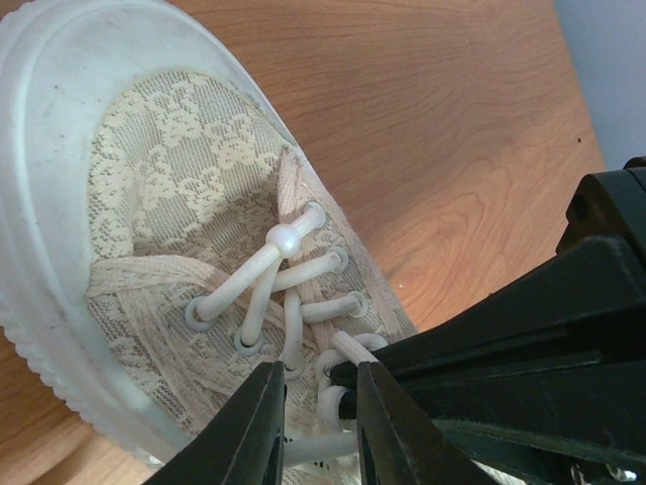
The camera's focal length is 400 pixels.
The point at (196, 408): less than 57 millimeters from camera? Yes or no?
no
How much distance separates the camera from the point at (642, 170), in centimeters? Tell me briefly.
Looking through the camera, the point at (642, 170) is about 9.8 centimeters away.
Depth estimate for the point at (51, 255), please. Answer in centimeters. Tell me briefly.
The range from the camera to the point at (51, 255) is 8.3 centimeters.
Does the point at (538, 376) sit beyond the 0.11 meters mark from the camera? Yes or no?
no
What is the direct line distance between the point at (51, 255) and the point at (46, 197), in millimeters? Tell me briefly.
From the point at (51, 255) to the point at (46, 197) it is 12 millimeters.
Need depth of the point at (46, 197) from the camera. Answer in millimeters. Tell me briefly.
From where the picture was taken, the point at (46, 197) is about 82 millimeters away.
